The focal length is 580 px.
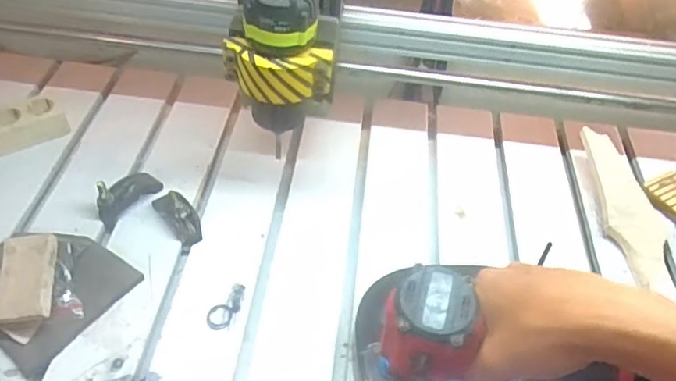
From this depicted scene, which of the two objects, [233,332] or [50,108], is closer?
[233,332]

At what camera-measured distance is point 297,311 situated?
2.188ft

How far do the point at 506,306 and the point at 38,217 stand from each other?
0.605 m

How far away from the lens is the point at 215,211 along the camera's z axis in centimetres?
75.1

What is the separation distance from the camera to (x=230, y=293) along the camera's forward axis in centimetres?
67.3

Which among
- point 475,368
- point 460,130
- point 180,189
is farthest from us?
point 460,130

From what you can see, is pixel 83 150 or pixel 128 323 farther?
pixel 83 150

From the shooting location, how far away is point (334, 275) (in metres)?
0.704

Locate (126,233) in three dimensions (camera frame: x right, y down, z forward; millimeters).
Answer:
(-263, 54, 717)

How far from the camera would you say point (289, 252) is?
0.724 meters

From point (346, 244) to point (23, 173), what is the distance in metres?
0.440

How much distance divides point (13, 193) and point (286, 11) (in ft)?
1.491

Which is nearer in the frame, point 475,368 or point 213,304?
point 475,368

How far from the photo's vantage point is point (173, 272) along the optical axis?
692 mm

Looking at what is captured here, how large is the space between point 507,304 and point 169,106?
67.1 centimetres

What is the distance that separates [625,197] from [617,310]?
0.511 metres

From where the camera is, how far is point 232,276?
689 millimetres

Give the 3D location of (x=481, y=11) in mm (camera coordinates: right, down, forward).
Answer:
(292, -365, 1173)

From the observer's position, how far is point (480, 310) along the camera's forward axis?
38.2 centimetres

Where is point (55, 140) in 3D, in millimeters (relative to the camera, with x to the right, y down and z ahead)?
(-395, -69, 805)

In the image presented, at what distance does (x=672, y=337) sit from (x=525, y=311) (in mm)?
81

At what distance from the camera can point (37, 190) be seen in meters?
0.757

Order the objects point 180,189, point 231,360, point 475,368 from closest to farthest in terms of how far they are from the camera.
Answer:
point 475,368
point 231,360
point 180,189
